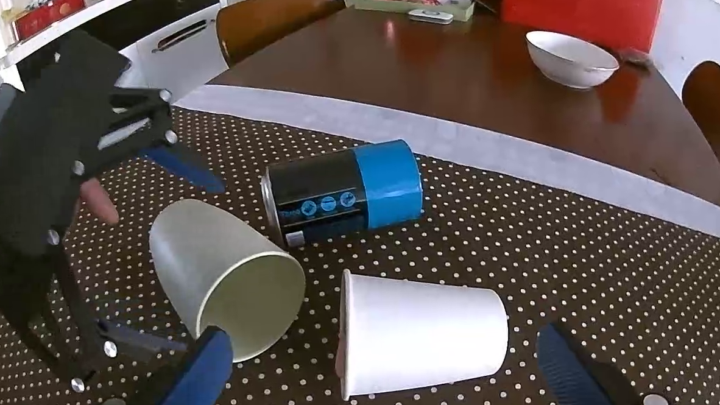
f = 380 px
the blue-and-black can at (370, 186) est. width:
6.0 centimeters
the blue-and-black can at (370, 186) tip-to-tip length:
11.5 centimeters
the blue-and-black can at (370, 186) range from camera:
26.8 centimeters
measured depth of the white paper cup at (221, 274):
17.8 centimeters
